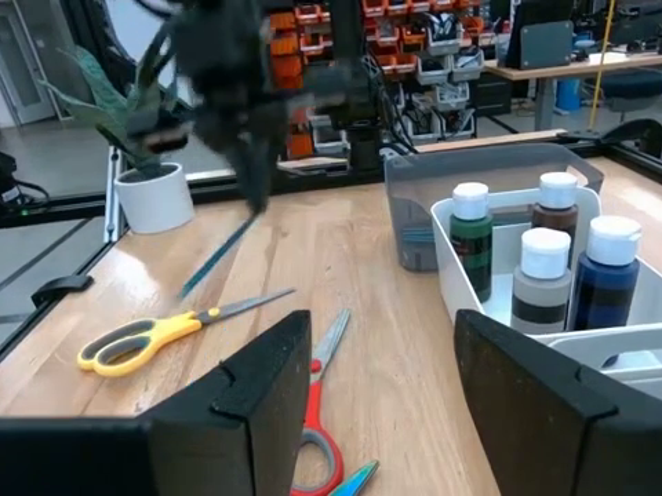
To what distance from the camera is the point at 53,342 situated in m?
0.415

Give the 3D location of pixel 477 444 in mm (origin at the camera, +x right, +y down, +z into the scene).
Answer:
(87, 117, 262)

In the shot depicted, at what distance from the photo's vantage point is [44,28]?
192.73 inches

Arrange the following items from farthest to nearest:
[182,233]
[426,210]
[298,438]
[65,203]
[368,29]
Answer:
[368,29], [65,203], [182,233], [426,210], [298,438]

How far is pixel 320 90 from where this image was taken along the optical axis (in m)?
0.346

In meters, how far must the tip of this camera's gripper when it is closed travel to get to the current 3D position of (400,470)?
0.182

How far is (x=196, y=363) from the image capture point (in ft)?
1.187

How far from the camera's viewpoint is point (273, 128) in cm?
34.8

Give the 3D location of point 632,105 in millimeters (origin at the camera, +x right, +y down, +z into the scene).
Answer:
(1842, -872, 2689)

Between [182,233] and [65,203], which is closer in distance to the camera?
[182,233]

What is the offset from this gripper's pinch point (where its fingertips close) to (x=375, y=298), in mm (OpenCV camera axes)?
(29, 28, 304)

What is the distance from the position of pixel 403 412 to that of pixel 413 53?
2.145 meters

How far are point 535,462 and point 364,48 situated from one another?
0.642 meters

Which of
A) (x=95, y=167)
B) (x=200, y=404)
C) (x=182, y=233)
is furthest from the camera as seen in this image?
(x=95, y=167)

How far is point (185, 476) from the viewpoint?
0.041m

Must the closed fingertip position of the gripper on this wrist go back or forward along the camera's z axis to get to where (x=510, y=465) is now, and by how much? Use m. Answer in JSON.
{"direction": "back", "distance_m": 0.031}

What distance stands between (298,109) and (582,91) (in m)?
3.797

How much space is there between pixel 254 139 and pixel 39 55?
6.024 metres

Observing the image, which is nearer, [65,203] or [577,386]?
[577,386]

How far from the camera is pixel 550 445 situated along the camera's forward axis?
0.066m

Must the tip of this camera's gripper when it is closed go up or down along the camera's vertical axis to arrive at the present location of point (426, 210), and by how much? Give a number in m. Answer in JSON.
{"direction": "up", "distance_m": 0.053}

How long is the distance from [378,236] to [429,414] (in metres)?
0.272

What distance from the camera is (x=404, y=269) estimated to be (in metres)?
0.455

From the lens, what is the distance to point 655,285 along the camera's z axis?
290mm

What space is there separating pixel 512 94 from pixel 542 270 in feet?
11.992

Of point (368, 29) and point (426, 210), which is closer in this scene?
point (426, 210)

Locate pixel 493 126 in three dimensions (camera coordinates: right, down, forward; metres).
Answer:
(1.266, -0.952, 3.471)
